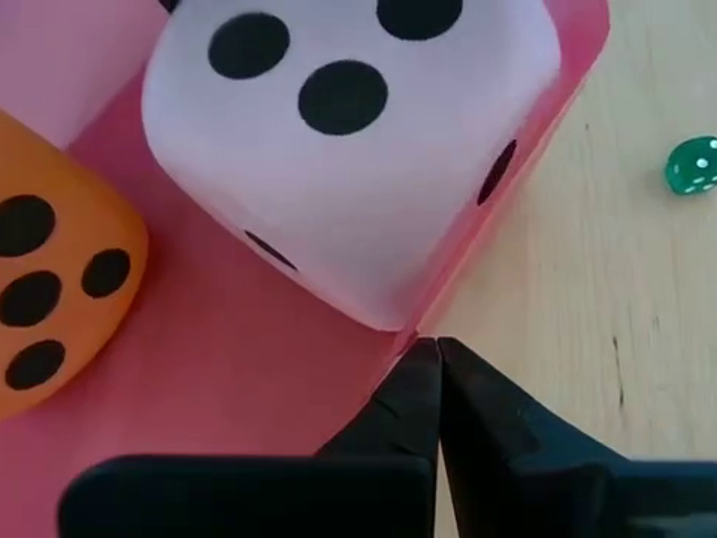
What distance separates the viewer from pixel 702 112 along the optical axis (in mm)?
195

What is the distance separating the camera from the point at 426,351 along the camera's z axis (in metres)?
0.10

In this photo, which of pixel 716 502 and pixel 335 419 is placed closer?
pixel 716 502

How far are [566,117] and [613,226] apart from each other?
55 millimetres

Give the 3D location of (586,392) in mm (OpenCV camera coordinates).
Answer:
(79, 43, 162)

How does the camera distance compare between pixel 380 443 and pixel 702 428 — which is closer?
pixel 380 443

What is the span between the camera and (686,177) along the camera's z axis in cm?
17.7

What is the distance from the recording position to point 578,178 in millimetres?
194

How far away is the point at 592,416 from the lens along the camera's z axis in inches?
6.24

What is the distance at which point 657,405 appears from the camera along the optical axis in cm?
15.6

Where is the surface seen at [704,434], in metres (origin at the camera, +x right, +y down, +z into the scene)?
(0.113, 0.054, 0.150)

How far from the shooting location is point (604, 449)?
0.192ft

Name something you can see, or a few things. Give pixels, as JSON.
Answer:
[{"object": "orange die", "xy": [6, 284]}, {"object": "pale pink die", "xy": [351, 136]}]

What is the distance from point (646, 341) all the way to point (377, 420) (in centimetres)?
13.8

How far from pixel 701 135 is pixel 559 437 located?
7.49 inches

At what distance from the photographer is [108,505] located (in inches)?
1.49

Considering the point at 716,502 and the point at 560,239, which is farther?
the point at 560,239

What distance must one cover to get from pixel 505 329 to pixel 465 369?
0.321 ft
